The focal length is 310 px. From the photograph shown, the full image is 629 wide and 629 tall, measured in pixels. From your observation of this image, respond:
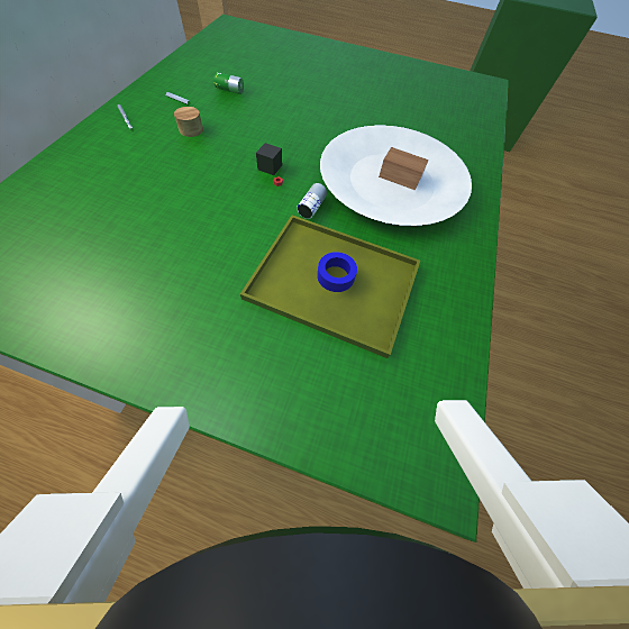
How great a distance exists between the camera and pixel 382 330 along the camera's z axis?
0.37 m

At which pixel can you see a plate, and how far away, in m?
(386, 198), 0.481 m

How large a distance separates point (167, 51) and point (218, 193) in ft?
2.22

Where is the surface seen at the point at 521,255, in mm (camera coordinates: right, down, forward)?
(1096, -312, 1628)

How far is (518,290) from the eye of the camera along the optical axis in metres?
1.52

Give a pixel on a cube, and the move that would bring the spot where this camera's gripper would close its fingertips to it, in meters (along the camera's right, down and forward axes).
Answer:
(269,158), offset (-0.069, -0.282, 0.342)

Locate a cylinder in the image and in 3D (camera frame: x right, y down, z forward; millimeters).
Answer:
(189, 121), at (-208, -319, 511)

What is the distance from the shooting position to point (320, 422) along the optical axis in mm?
317

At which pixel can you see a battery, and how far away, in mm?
(311, 201), 437 mm

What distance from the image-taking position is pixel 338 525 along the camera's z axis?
100.8cm

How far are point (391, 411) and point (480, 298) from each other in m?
0.20

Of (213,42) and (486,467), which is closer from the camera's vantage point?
(486,467)

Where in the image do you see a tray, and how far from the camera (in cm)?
(324, 309), 37.8 cm

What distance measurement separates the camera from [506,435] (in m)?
1.18

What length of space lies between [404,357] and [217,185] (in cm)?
37.6

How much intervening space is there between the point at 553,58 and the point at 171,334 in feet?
7.76

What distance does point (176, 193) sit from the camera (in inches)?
18.25

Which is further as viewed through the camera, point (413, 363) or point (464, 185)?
point (464, 185)

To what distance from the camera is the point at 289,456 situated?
0.30m

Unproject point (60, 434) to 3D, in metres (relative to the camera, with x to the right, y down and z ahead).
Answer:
(-0.899, 0.423, 1.088)

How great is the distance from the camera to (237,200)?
464mm

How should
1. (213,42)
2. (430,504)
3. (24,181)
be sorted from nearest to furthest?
(430,504) < (24,181) < (213,42)

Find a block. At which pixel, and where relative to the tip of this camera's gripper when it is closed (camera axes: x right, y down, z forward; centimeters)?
(402, 167), offset (13.6, -26.8, 34.1)
